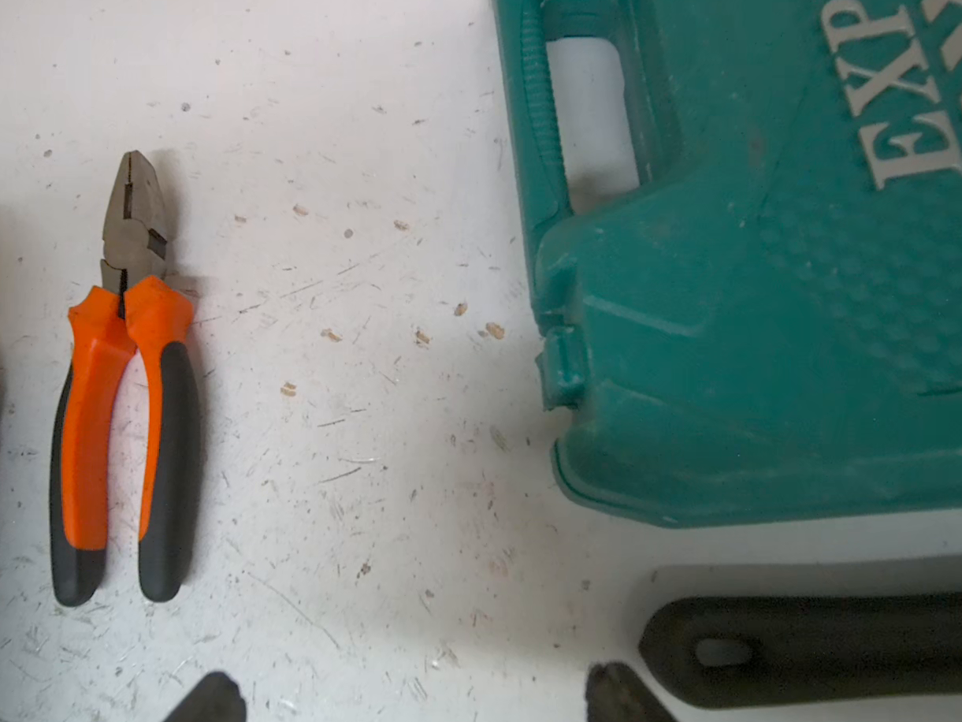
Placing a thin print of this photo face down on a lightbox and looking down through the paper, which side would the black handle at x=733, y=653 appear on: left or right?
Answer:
left
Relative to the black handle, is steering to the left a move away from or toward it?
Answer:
away from
